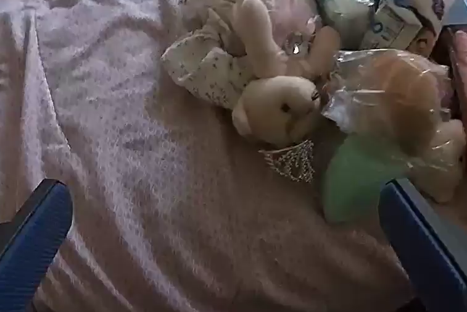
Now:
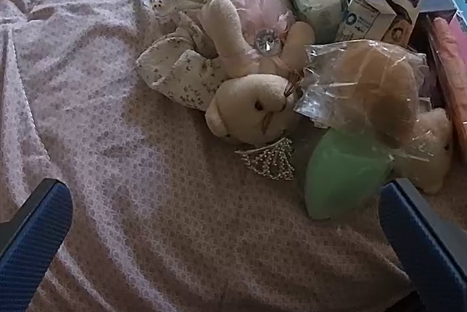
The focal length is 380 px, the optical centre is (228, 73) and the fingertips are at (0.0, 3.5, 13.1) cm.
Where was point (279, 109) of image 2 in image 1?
[305, 112]
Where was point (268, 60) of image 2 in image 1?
[295, 63]
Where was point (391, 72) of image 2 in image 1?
[417, 83]
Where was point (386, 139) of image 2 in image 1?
[406, 147]
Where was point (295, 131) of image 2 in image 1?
[317, 134]
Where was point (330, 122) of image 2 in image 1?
[355, 128]
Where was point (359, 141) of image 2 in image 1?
[379, 148]
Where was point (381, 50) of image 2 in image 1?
[408, 60]
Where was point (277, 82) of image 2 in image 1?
[305, 85]
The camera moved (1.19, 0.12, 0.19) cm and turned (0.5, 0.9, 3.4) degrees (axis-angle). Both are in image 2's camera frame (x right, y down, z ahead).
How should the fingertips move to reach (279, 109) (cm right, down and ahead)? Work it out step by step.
Match in image 1: (305, 112)
Lens distortion: small
With the camera's turn undone = (305, 112) rotated by (-0.5, -0.9, -3.4) degrees = (301, 111)
Shift in x = 301 − 279 = 22 px
Pixels from centre = 301 − 228 = 73 px
Depth = (focal length × move right − pixels from centre × move ahead) ÷ shift = (380 × 1.19 − 73 × 0.19) ÷ 22 = (452.2 − 13.87) ÷ 22 = 438.33 ÷ 22 = 19.9 cm
Right of the camera = (x − centre x) × depth ÷ focal length = (279 − 228) × 19.9 ÷ 380 = 2.7 cm
Down from the camera = (y − centre y) × depth ÷ focal length = (109 − 73) × 19.9 ÷ 380 = 1.9 cm
Offset = (right, down, depth) − fingertips = (2.7, 1.9, 19.9) − (0.0, 3.5, 13.1) = (2.7, -1.6, 6.8) cm
Between the fingers? no
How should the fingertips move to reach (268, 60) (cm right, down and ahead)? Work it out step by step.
Match in image 1: (295, 63)
Lens distortion: small
With the camera's turn undone = (295, 63) rotated by (-0.5, -0.9, -3.4) degrees = (288, 63)
Shift in x = 288 − 268 = 20 px
Pixels from centre = 288 − 228 = 60 px
Depth = (focal length × move right − pixels from centre × move ahead) ÷ shift = (380 × 1.19 − 60 × 0.19) ÷ 20 = (452.2 − 11.4) ÷ 20 = 440.8 ÷ 20 = 22.0 cm
Right of the camera = (x − centre x) × depth ÷ focal length = (268 − 228) × 22.0 ÷ 380 = 2.3 cm
Down from the camera = (y − centre y) × depth ÷ focal length = (60 − 73) × 22.0 ÷ 380 = -0.8 cm
Offset = (right, down, depth) − fingertips = (2.3, -0.8, 22.0) − (0.0, 3.5, 13.1) = (2.3, -4.3, 8.9) cm
Between the fingers? no
